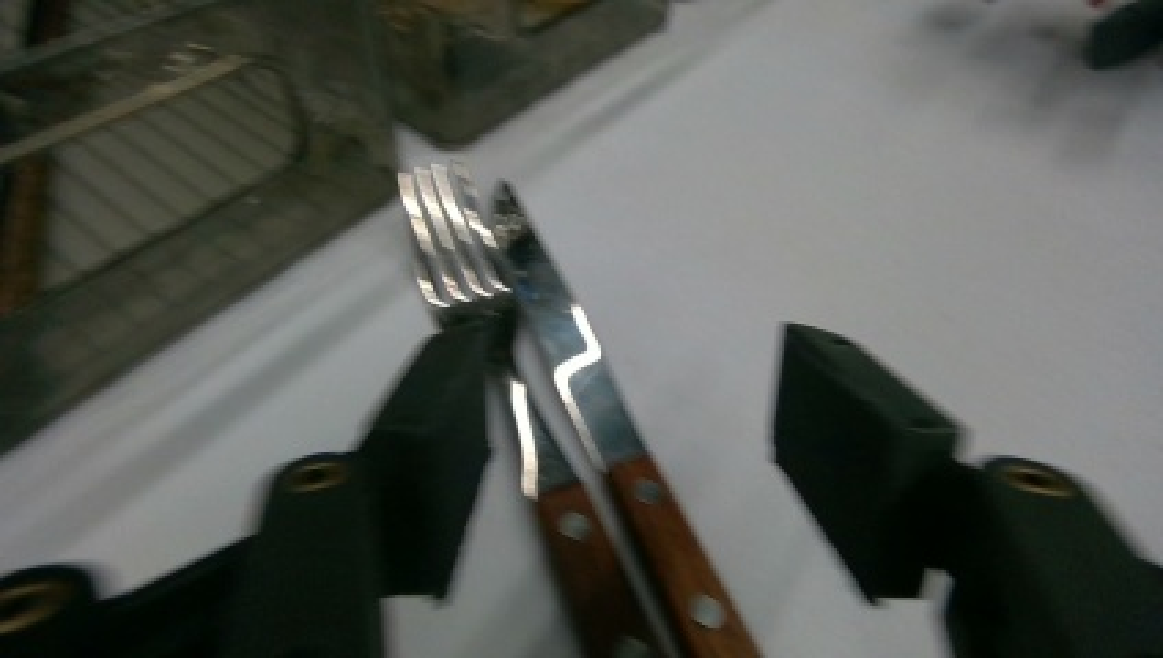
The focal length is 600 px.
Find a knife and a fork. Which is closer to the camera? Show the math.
Knife: at (700, 610), depth: about 12.1 cm
Fork: at (467, 294), depth: about 17.4 cm
Depths: 12.1 < 17.4
Closer: knife
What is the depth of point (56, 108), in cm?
11.0
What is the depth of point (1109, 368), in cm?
18.1
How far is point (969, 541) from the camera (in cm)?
6.4
